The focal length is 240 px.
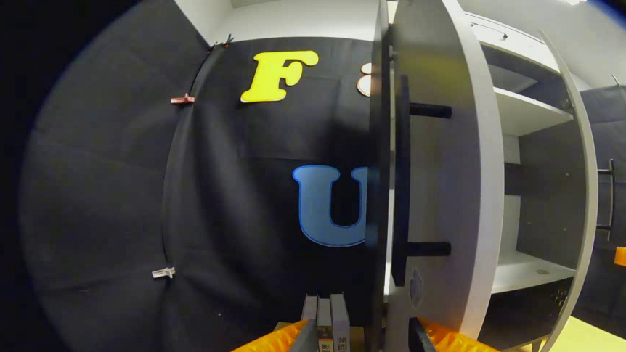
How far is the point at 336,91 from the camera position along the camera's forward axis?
2.847 feet

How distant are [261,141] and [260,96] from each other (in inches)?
8.29

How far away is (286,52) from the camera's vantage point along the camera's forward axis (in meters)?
0.889

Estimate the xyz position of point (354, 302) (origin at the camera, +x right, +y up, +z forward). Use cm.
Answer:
(14.1, -55.5, 77.0)

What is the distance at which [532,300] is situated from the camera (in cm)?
34.4

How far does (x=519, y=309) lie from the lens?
383 millimetres

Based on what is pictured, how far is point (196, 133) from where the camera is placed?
0.824 meters

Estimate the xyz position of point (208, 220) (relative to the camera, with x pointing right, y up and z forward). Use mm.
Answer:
(-395, -166, 794)

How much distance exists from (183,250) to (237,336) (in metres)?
0.480

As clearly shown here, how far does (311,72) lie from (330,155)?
16.21 inches

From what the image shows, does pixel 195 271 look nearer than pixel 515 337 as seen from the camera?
No

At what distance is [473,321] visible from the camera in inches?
3.10

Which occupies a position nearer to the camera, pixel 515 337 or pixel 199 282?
pixel 515 337

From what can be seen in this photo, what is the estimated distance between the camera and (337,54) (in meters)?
0.894

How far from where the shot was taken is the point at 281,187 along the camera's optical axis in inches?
32.46

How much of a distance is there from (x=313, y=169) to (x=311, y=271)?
42.4 cm
